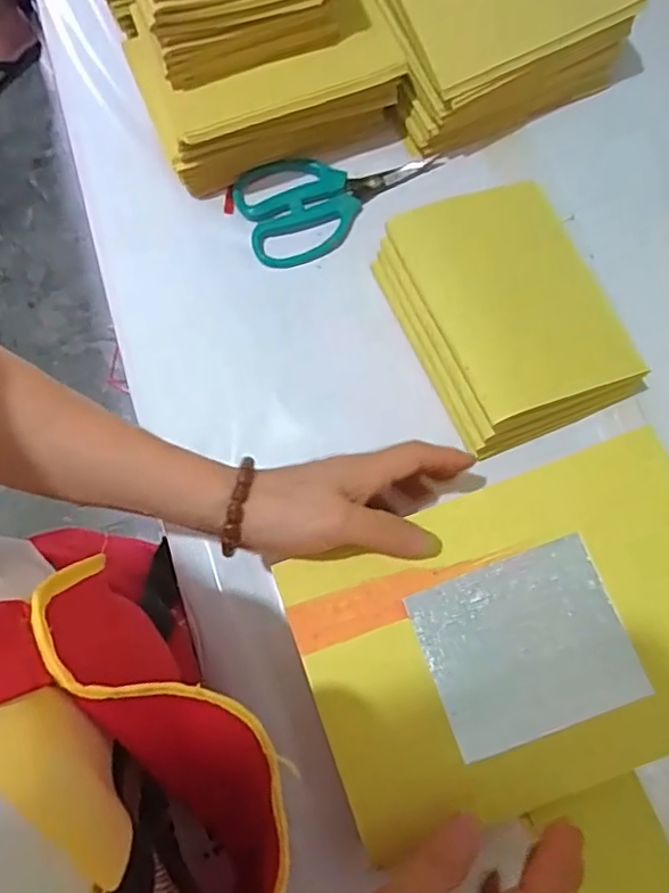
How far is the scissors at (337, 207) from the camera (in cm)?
48.8
